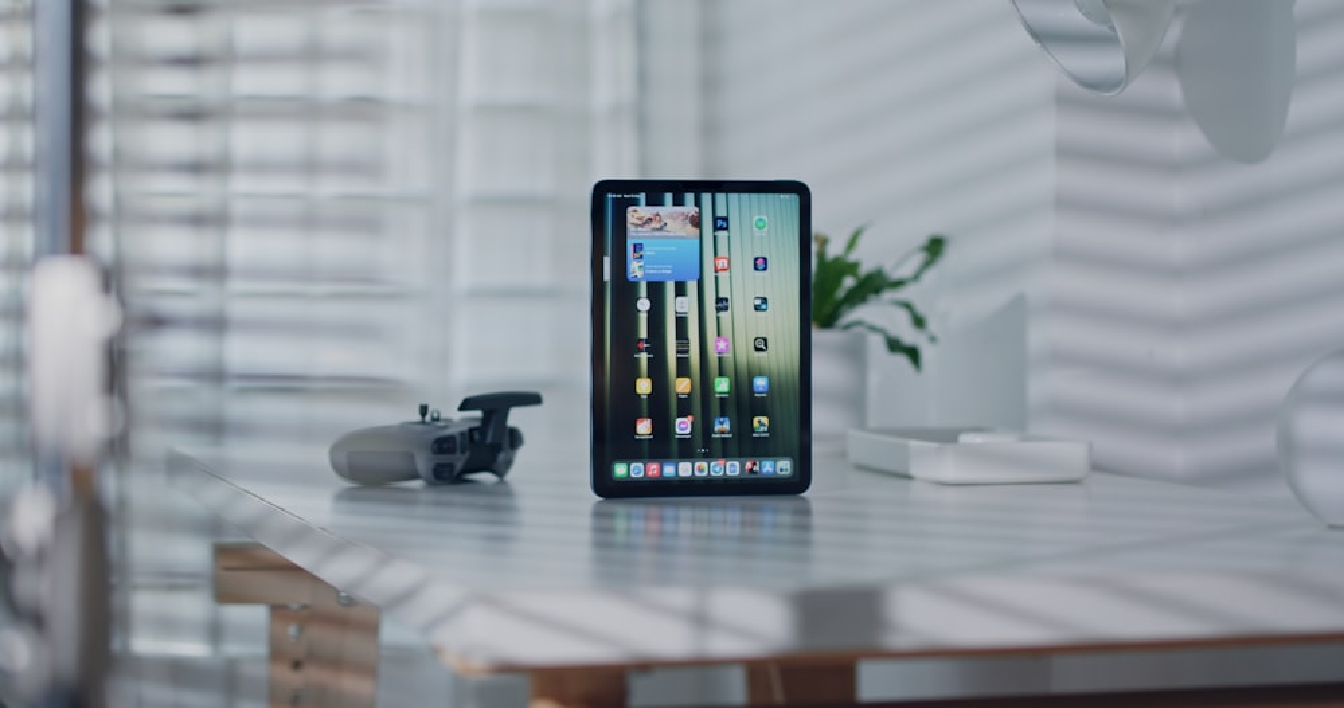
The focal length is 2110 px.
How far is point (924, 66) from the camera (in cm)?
244.3
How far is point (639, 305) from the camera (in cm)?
164.6
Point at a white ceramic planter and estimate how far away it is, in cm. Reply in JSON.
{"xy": [837, 384], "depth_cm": 211.4}
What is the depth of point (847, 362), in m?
2.11
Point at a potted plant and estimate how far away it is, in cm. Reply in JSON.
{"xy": [850, 323], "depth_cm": 223.5}
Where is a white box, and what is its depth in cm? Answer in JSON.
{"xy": [971, 454], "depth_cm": 172.7}
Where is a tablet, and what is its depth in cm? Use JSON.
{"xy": [702, 339], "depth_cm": 164.9}
